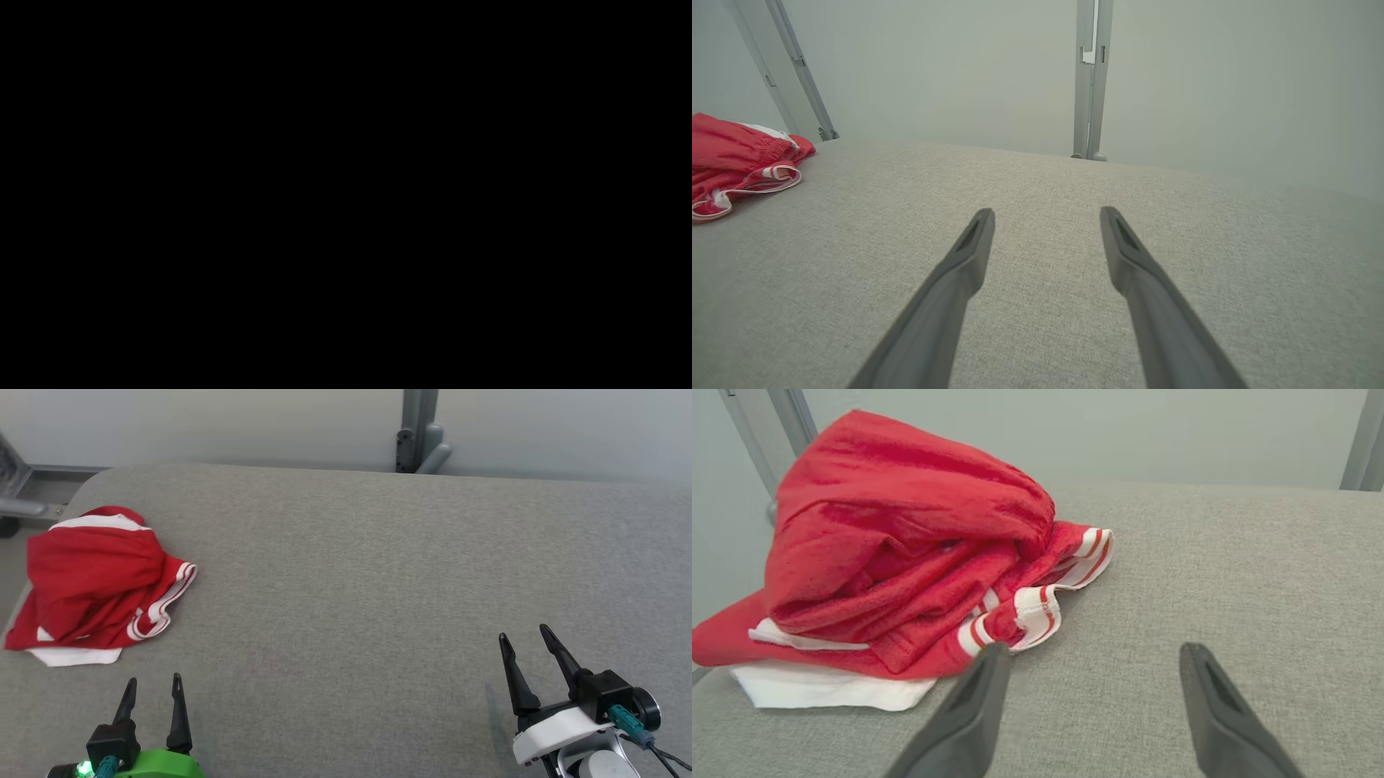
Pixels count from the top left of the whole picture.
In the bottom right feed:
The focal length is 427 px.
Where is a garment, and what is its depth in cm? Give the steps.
Position in the image: (892, 551)
Edge pixels: (823, 707), (990, 455)
Span in the image = sqrt((990 - 823)^2 + (707 - 455)^2) = 302 px
Real span ≈ 15.7 cm
Distance = focal length * real span / span in the image = 427 * 15.7 / 302 = 22.2 cm
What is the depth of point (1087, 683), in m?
0.206
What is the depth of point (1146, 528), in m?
0.323
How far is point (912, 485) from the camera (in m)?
0.201
